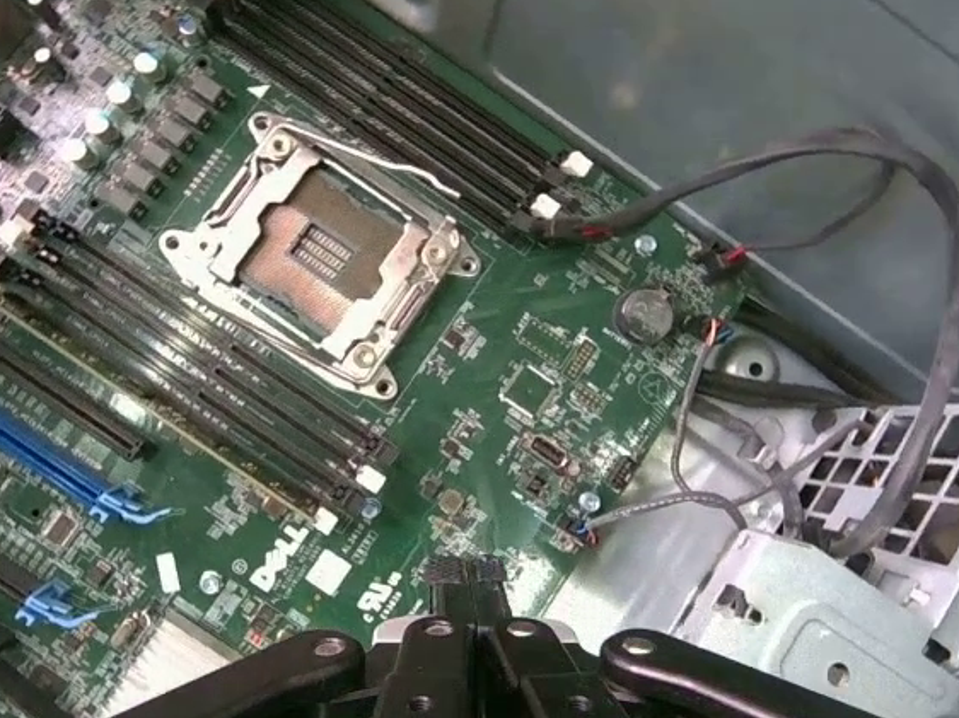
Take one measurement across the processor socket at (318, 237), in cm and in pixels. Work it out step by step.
Actual span ≈ 8.4 cm
Endpoints: (233, 180), (422, 308)
Apparent span = √((422 - 233)² + (308 - 180)²) = 228 px
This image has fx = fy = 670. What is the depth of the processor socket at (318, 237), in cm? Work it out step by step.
Distance from the camera = focal length · actual span / apparent span = 670 · 8.4 / 228 = 24.7 cm
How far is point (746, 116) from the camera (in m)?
0.198
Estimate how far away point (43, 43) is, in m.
0.248
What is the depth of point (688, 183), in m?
0.191
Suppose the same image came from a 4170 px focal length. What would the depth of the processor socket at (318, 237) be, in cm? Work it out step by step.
Distance from the camera = focal length · actual span / apparent span = 4170 · 8.4 / 228 = 153.6 cm
